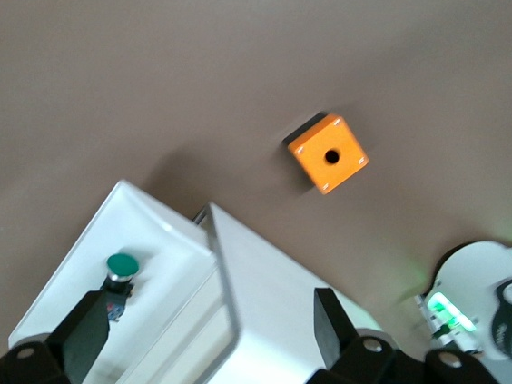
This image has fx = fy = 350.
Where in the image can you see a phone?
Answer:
No phone visible
Locate a button and estimate the distance from the camera (meters).
Answer:
(x=121, y=266), 0.409 metres
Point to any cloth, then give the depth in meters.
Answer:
Not in frame
